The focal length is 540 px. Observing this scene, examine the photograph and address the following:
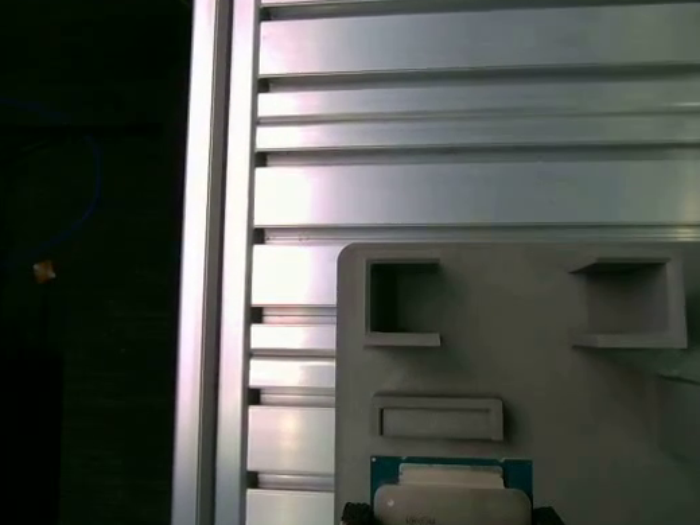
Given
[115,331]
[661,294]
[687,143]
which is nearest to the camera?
[661,294]

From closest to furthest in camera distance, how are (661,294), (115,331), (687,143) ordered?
(661,294)
(687,143)
(115,331)

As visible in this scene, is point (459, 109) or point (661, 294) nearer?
point (661, 294)

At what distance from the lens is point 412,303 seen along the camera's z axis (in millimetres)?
251

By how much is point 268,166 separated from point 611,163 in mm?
174

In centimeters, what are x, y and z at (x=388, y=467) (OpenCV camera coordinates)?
(1.2, 6.3, 16.2)

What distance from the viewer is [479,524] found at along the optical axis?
13.5 cm

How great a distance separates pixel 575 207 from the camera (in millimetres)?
260

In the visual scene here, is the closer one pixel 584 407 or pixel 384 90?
pixel 584 407

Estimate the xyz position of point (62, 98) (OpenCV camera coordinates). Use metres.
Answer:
(-0.697, -0.397, 1.305)

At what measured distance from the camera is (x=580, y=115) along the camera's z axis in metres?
0.263

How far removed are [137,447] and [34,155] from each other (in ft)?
2.424

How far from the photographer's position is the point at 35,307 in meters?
1.260

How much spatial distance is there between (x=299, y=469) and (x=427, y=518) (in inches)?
5.59

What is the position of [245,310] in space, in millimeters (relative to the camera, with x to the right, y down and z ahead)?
(-52, 24, 269)

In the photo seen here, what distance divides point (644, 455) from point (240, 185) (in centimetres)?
23.5

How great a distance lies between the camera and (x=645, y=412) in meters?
0.243

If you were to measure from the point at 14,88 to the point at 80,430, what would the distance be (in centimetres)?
84.3

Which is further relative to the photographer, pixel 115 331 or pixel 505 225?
pixel 115 331

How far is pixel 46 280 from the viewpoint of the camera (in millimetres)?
1267

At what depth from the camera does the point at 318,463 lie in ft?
0.875

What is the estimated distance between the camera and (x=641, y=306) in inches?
9.34

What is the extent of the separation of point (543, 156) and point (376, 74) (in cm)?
9.6
